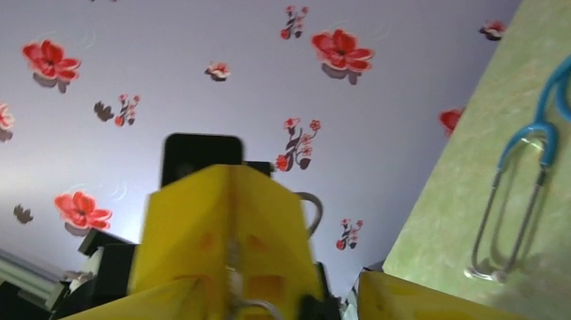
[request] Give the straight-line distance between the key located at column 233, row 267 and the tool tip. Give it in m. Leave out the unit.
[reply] 0.014
